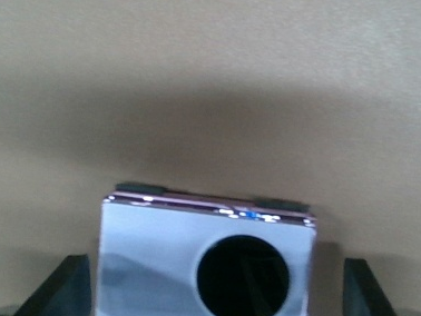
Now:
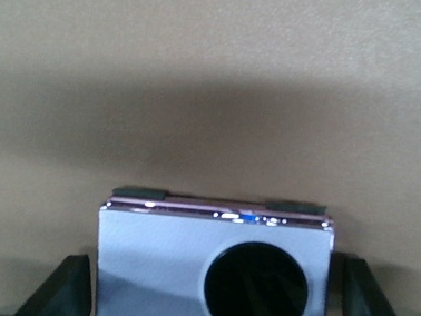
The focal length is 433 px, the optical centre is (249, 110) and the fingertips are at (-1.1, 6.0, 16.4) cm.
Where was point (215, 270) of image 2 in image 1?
[207, 260]
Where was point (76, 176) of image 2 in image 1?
[81, 172]
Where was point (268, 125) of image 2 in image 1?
[259, 129]
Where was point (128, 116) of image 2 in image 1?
[131, 118]
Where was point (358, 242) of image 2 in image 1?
[339, 238]
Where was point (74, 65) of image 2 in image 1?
[82, 69]
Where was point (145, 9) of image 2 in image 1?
[149, 21]
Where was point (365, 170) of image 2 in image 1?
[347, 173]
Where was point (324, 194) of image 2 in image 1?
[309, 193]
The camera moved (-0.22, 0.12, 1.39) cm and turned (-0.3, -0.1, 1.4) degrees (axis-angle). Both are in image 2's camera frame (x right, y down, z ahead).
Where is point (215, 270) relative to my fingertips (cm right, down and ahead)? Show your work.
Same point in image 1: (207, 260)
Lens distortion: small
With the camera's turn undone = (207, 260) rotated by (0.3, 0.1, -1.4) degrees = (211, 258)
Parallax in y = 258 - 270 = -12 px
Pixels from centre = 258 - 110 = 148 px
Depth = (focal length · move down - pixels from centre · move ahead) / parallax = (433 · 0.12 - 148 · 1.39) / (-12) = (51.96 - 205.72) / (-12) = -153.76 / (-12) = 12.8 cm
Right of the camera = (x - centre x) · depth / focal length = (215 - 249) · 12.8 / 433 = -1.0 cm
Down from the camera = (y - centre y) · depth / focal length = (270 - 110) · 12.8 / 433 = 4.7 cm
Offset = (right, down, depth) - fingertips = (-1.0, 4.7, 12.8) - (-1.1, 6.0, 16.4) = (0.1, -1.3, -3.6) cm
Is that point where the fingertips would close? maybe
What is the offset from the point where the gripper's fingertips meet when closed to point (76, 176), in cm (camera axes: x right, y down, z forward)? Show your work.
Same point in image 1: (81, 172)
Lens distortion: small
With the camera's turn undone = (81, 172) rotated by (0.3, 0.1, -1.4) degrees = (84, 174)
Parallax in x = 84 - 76 = 8 px, too small to triangulate
Estimated depth ≈ 15.1 cm
Right of the camera = (x - centre x) · depth / focal length = (76 - 249) · 15.1 / 433 = -6.0 cm
Down from the camera = (y - centre y) · depth / focal length = (176 - 110) · 15.1 / 433 = 2.3 cm
Offset = (right, down, depth) - fingertips = (-6.0, 2.3, 15.1) - (-1.1, 6.0, 16.4) = (-4.9, -3.7, -1.3) cm
Is that point where the fingertips would close? no
